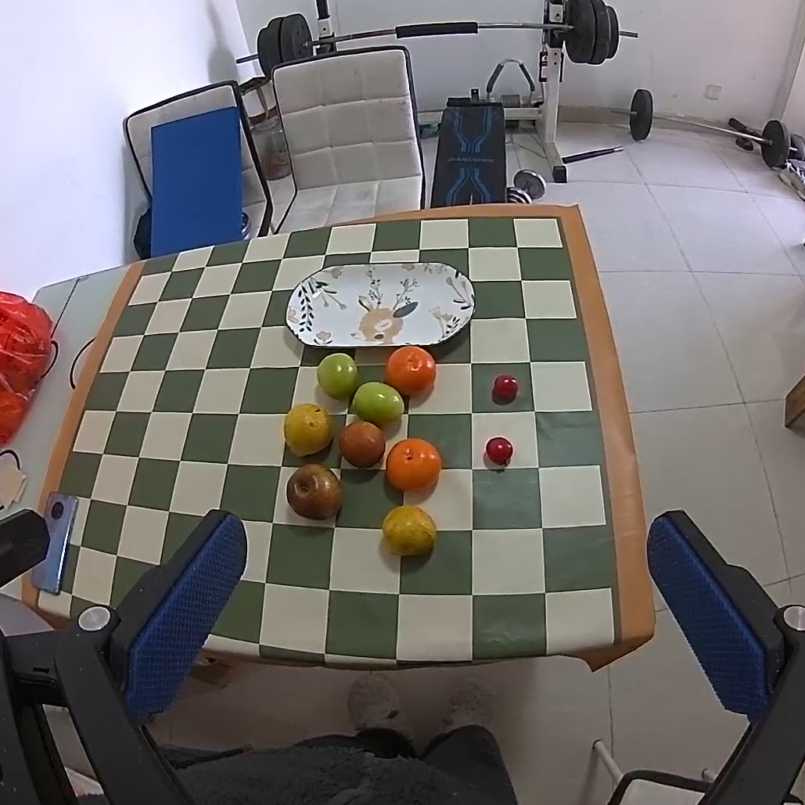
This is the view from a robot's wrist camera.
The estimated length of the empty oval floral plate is 28.1 cm.
